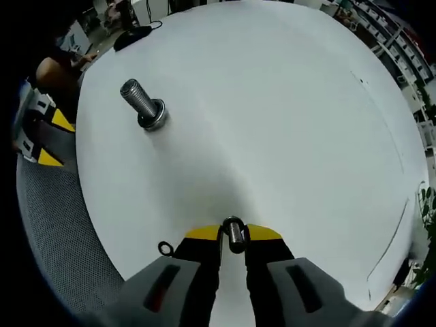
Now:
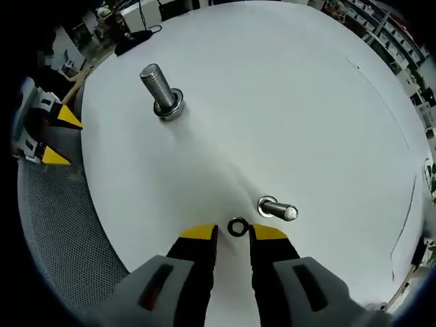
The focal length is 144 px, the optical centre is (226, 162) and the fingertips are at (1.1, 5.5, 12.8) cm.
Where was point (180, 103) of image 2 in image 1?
[162, 115]
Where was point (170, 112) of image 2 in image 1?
[152, 124]
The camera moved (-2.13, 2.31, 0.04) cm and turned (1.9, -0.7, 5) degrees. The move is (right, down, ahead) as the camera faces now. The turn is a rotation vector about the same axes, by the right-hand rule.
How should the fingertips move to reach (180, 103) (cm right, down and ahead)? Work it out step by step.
Same point in image 1: (162, 115)
Lens distortion: large, but it mostly cancels out here
Without the rotation = (162, 115) rotated by (-1.9, 0.7, -5) degrees = (161, 126)
Disparity in y = 126 - 103 = 23 px
Pixels from centre = 126 - 162 = -36 px
Depth = (focal length × move down - pixels from centre × move ahead) / disparity = (144 × 2.31 - (-36) × 0.04) / 23 = (332.64 - (-1.44)) / 23 = 334.08 / 23 = 14.5 cm
Right of the camera ≈ -5.2 cm
Down from the camera ≈ -6.5 cm
From the fingertips = (right, down, depth) - fingertips = (-5.2, -6.5, 14.5) - (1.1, 5.5, 12.8) = (-6.3, -12.0, 1.7) cm
Between the fingers? no
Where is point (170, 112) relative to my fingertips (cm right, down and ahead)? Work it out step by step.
Same point in image 1: (152, 124)
Lens distortion: large, but it mostly cancels out here
Without the rotation = (152, 124) rotated by (-1.9, 0.7, -5) degrees = (152, 136)
Disparity in y = 136 - 112 = 24 px
Pixels from centre = 136 - 162 = -26 px
Depth = (focal length × move down - pixels from centre × move ahead) / disparity = (144 × 2.31 - (-26) × 0.04) / 24 = (332.64 - (-1.04)) / 24 = 333.68 / 24 = 13.9 cm
Right of the camera ≈ -6.0 cm
Down from the camera ≈ -5.3 cm
From the fingertips = (right, down, depth) - fingertips = (-6.0, -5.3, 13.9) - (1.1, 5.5, 12.8) = (-7.1, -10.8, 1.1) cm
Between the fingers? no
